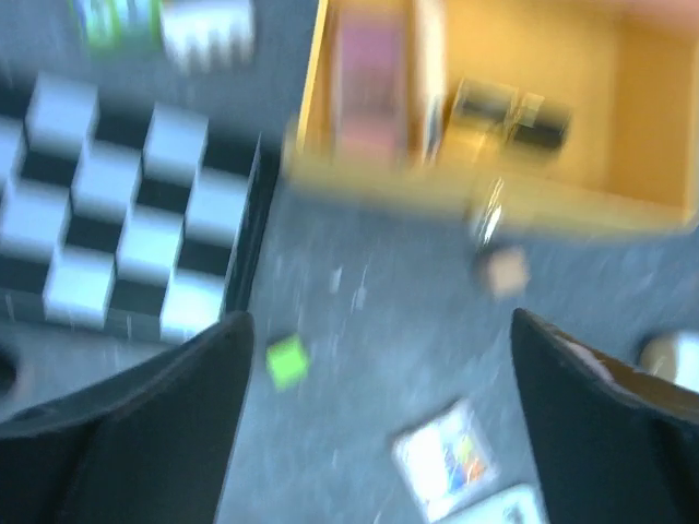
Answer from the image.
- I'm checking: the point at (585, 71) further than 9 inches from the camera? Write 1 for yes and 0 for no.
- 1
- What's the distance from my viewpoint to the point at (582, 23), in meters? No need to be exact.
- The point at (582, 23) sits about 0.31 meters away.
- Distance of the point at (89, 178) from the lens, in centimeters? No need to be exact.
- It's 33 centimeters away.
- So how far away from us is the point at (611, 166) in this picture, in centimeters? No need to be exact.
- 31 centimeters, roughly.
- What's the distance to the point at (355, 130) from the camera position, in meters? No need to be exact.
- It's about 0.28 meters away.
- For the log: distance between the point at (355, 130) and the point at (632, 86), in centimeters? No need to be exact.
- Estimated: 19 centimeters.
